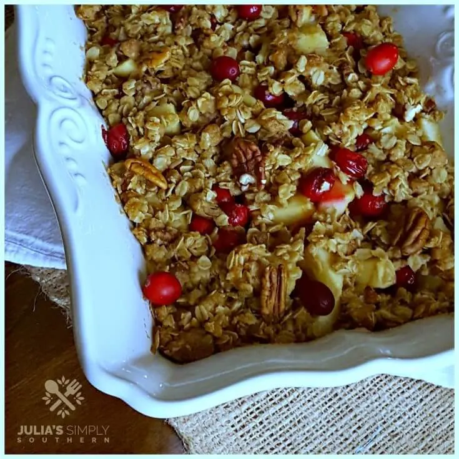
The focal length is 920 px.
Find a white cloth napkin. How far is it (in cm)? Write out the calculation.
Pixel: (25, 179)
Endpoints: (9, 29), (37, 265)
Apparent size = sqrt((37 - 9)**2 + (265 - 29)**2) = 238 px
Physical size ~ 13.2 cm
Distance = focal length * physical size / apparent size = 920 * 13.2 / 238 = 51.0 cm
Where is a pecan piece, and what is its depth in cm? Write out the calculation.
Pixel: (273, 293)
Endpoints: (270, 321), (280, 264)
Apparent size = sqrt((280 - 270)**2 + (321 - 264)**2) = 58 px
Physical size ~ 2.8 cm
Distance = focal length * physical size / apparent size = 920 * 2.8 / 58 = 44.4 cm
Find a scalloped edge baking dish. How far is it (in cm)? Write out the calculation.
Pixel: (122, 255)
Endpoints: (19, 61), (450, 386)
Apparent size = sqrt((450 - 19)**2 + (386 - 61)**2) = 540 px
Physical size ~ 25.1 cm
Distance = focal length * physical size / apparent size = 920 * 25.1 / 540 = 42.8 cm
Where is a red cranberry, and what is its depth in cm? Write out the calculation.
Pixel: (315, 296)
Endpoints: (298, 280), (331, 312)
Apparent size = sqrt((331 - 298)**2 + (312 - 280)**2) = 46 px
Physical size ~ 2.2 cm
Distance = focal length * physical size / apparent size = 920 * 2.2 / 46 = 44.0 cm
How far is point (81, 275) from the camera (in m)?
0.416
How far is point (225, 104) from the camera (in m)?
0.478
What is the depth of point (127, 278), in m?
0.443
